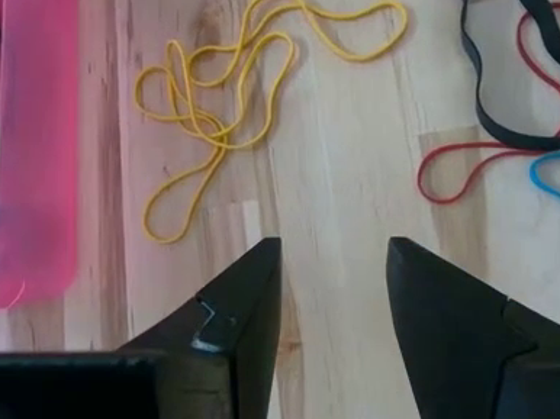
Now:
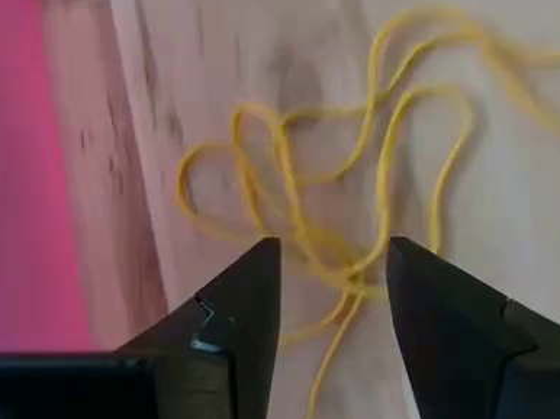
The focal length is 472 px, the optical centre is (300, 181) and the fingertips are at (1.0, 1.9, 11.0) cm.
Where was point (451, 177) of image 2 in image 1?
[281, 85]
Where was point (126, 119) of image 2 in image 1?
[114, 55]
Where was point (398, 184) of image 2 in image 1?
[253, 89]
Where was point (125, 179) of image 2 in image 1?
[108, 88]
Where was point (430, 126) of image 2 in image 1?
[273, 57]
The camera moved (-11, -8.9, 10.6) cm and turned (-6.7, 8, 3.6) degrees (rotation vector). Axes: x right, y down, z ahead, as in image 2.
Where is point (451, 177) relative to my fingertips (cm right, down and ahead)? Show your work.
In image 1: (281, 85)
Lens distortion: small
With the camera's turn undone = (281, 85) rotated by (6.7, -8, -3.6) degrees = (204, 27)
Shift in x = 204 − 451 = -247 px
Pixels from centre = 204 − 300 = -96 px
Depth = (focal length × move right − pixels from centre × move ahead) / shift = (472 × (-11) − (-96) × 10.6) / (-247) = (-5192 − (-1017.6)) / (-247) = -4174.4 / (-247) = 16.9 cm
Right of the camera = (x − centre x) × depth / focal length = (451 − 300) × 16.9 / 472 = 5.4 cm
Down from the camera = (y − centre y) × depth / focal length = (177 − 181) × 16.9 / 472 = -0.1 cm
From the fingertips = (right, down, depth) − fingertips = (5.4, -0.1, 16.9) − (1.0, 1.9, 11.0) = (4.4, -2.0, 5.9) cm
Would closing now pinch that exact spot? no
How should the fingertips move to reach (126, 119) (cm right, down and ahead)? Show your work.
In image 1: (114, 55)
Lens distortion: small
With the camera's turn undone = (114, 55) rotated by (6.7, -8, -3.6) degrees = (13, -2)
Shift in y = -2 − 119 = -121 px
Pixels from centre = -2 − 181 = -183 px
Depth = (focal length × move down − pixels from centre × move ahead) / shift = (472 × (-8.9) − (-183) × 10.6) / (-121) = (-4200.8 − (-1939.8)) / (-121) = -2261 / (-121) = 18.7 cm
Right of the camera = (x − centre x) × depth / focal length = (126 − 300) × 18.7 / 472 = -6.9 cm
Down from the camera = (y − centre y) × depth / focal length = (119 − 181) × 18.7 / 472 = -2.5 cm
From the fingertips = (right, down, depth) − fingertips = (-6.9, -2.5, 18.7) − (1.0, 1.9, 11.0) = (-7.9, -4.4, 7.7) cm
Would closing now pinch that exact spot? no
